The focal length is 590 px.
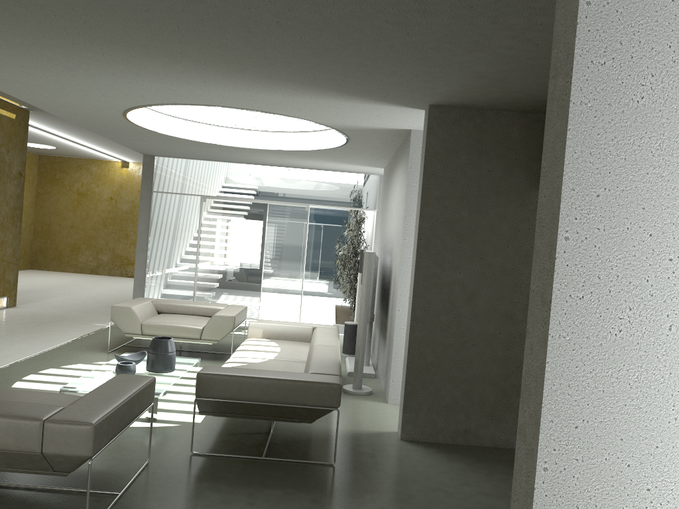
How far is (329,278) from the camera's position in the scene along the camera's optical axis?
1587cm

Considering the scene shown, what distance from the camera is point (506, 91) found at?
4.12 m

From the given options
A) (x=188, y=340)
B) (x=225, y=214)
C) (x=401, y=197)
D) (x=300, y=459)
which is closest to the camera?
(x=300, y=459)

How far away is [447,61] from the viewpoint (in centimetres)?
356

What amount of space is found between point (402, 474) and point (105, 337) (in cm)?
530

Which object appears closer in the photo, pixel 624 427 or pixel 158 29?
pixel 624 427

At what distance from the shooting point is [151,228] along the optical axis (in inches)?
381

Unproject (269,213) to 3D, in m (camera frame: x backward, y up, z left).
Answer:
(-9.66, 0.68, 1.15)

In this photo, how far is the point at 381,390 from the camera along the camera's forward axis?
6315 mm

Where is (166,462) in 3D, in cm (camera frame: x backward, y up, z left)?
(-390, -138, 114)

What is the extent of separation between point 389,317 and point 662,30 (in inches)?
188

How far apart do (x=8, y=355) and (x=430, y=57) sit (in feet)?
18.4

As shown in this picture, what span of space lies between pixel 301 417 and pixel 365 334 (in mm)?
2016

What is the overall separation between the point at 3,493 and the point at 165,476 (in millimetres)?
882

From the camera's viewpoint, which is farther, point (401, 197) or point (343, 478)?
point (401, 197)

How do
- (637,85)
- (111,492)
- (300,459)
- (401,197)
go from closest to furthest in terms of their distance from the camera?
(637,85) < (111,492) < (300,459) < (401,197)

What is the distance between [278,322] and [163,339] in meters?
1.45

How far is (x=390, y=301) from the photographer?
21.0ft

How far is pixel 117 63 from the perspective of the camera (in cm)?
422

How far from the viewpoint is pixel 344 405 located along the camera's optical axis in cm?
559

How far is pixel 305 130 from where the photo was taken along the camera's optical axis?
7.60 m

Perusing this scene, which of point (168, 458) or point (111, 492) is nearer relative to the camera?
point (111, 492)

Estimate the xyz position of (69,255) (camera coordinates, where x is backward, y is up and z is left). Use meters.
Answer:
(-16.80, -0.03, 7.72)
